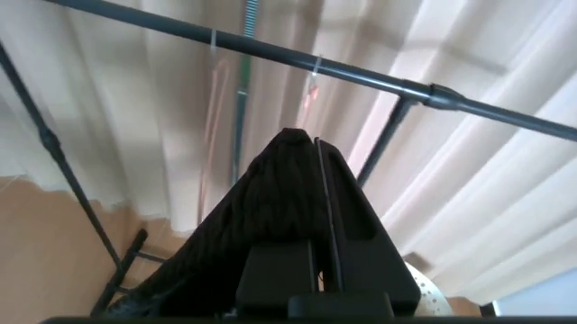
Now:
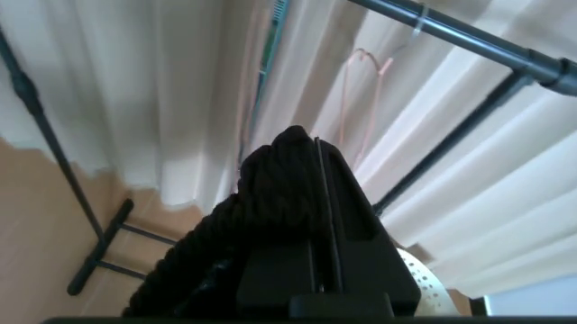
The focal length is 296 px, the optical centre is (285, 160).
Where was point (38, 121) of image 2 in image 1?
[61, 167]
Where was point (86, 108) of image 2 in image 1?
[101, 151]
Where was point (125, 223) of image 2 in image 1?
[141, 251]
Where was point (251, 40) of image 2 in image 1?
[227, 83]
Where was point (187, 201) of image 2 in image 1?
[195, 227]
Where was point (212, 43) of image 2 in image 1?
[198, 88]
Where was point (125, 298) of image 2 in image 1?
hidden
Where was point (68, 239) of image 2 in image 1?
[91, 269]
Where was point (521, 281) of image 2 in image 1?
[523, 282]
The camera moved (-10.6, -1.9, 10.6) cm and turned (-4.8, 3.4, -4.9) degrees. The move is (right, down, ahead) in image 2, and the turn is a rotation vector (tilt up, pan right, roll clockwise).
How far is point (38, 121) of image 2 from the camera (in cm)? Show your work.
In image 1: (61, 167)
Lens distortion: small
Corrected for the turn = (61, 167) rotated by (4.8, -3.4, 4.9) degrees = (32, 121)
Disparity in x = 32 − 38 = -6 px, too small to triangulate
Depth ≈ 62.1 cm
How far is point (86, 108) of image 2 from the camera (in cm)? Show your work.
In image 1: (101, 151)
Lens distortion: small
Corrected for the turn = (101, 151) rotated by (4.8, -3.4, 4.9) degrees = (77, 108)
Disparity in x = 77 − 86 = -9 px, too small to triangulate
Depth ≈ 105.6 cm
